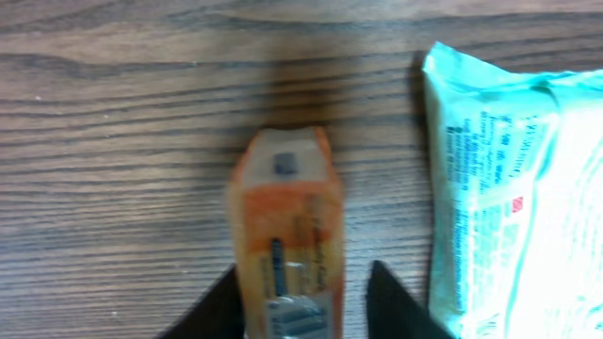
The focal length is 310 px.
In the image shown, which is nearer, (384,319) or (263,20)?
(384,319)

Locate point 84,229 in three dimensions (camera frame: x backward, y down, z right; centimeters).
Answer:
(-12.5, 2.4, -9.0)

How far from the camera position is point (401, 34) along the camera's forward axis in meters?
0.10

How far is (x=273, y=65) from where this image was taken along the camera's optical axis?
102 mm

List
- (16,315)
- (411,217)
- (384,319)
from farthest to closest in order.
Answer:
(16,315), (411,217), (384,319)

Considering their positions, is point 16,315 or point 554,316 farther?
point 16,315

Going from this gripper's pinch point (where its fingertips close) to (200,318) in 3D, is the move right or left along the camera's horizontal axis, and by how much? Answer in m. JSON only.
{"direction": "left", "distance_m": 0.020}

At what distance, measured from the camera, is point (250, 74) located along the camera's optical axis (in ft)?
0.34

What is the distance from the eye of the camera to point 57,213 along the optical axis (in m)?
0.12

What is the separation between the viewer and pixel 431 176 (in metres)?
0.12

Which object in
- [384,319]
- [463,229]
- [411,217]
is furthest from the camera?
[411,217]

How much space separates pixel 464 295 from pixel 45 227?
16.5 cm

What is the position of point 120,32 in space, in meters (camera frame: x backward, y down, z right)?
(-0.099, -0.045, -0.060)

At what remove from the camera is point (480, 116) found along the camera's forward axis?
0.273 feet

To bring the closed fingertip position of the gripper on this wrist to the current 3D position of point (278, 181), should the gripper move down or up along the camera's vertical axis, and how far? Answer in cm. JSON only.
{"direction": "up", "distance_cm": 3.1}

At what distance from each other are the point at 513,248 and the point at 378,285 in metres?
0.06

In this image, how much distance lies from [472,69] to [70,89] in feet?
0.44

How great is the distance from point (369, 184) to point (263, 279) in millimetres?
63

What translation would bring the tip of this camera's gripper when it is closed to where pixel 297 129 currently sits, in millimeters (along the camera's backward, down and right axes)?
(-14, -48, -1)

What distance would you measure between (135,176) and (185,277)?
0.05 m

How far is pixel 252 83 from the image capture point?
4.10 inches

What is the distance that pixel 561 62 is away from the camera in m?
0.10

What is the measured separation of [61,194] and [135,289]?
0.05 m

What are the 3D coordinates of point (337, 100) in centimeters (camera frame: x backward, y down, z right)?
(-10.6, -2.4, 1.2)

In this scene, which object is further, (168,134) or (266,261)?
(168,134)

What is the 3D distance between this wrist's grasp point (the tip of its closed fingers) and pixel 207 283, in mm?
58

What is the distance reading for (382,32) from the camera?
0.322 feet
